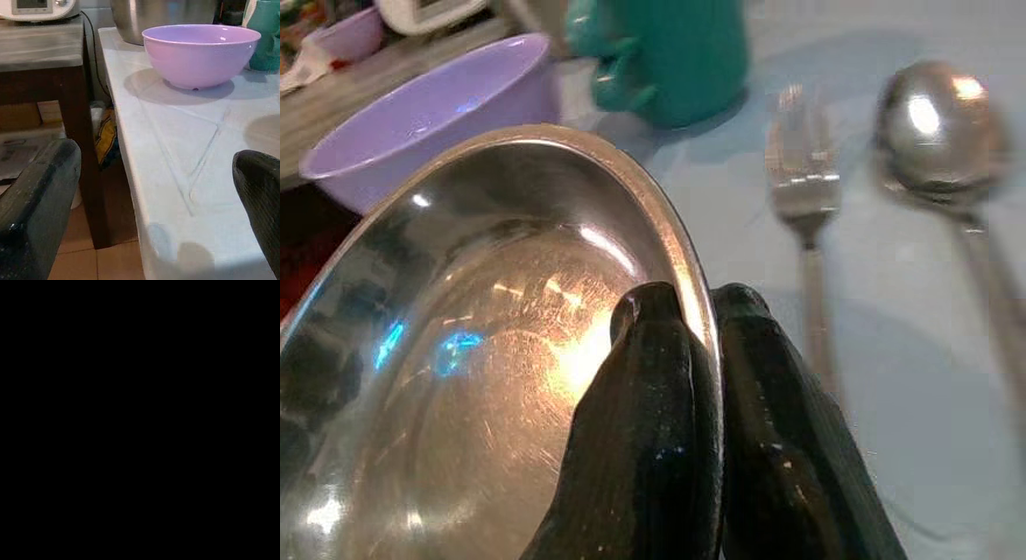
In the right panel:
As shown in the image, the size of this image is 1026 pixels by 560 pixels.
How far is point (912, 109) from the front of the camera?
0.512ft

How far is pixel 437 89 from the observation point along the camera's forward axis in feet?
0.93

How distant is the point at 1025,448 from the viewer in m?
0.10

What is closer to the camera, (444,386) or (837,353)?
(837,353)

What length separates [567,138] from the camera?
114 millimetres

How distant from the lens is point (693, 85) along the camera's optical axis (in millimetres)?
214

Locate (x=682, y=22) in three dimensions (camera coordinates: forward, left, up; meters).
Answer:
(0.196, -0.012, 0.105)

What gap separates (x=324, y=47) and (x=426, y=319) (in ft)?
3.20

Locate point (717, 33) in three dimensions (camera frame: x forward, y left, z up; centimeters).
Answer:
(20.5, -2.8, 10.5)

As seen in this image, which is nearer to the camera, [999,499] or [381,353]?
[999,499]

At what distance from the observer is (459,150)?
136 mm

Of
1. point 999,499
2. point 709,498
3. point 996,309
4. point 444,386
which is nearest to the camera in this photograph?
point 709,498

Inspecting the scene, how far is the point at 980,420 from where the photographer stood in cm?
10.5

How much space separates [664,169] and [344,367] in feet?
0.49

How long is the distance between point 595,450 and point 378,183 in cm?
16.1

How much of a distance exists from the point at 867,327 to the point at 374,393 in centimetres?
16.1

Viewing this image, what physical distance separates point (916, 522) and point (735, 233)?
0.336 feet

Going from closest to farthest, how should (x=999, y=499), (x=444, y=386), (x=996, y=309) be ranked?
(x=999, y=499)
(x=996, y=309)
(x=444, y=386)

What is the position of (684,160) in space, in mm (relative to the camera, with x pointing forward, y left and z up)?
(221, -15, 53)

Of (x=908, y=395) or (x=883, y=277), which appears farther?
(x=883, y=277)

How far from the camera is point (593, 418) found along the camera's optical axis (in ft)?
0.21

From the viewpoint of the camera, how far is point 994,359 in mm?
112
